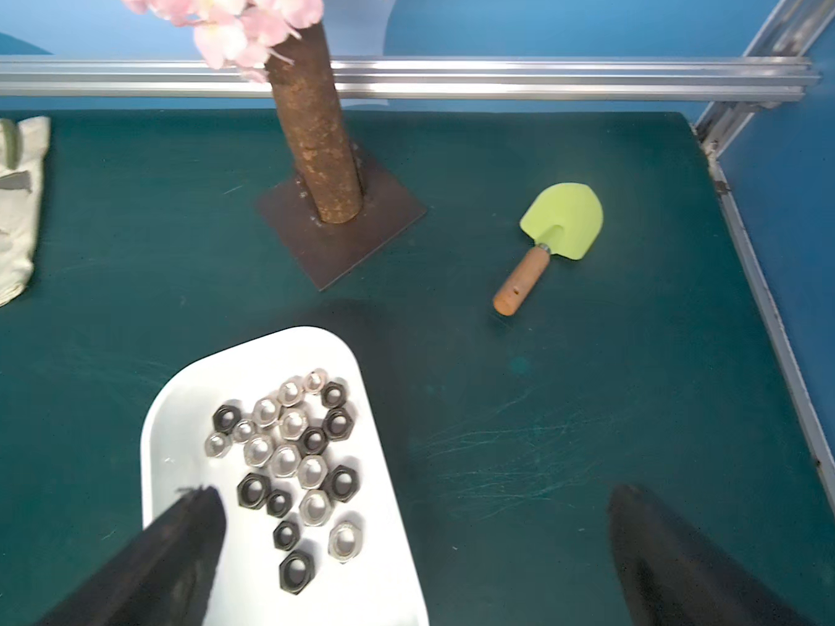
Is the grey hex nut at pixel (x=343, y=484) right of the gripper or left of it?
Answer: Left
How far from the camera would you say the grey hex nut at pixel (x=343, y=484) is? (in cm) A rough figure will do. Say it as you would aloud.
Answer: Thirty-five centimetres
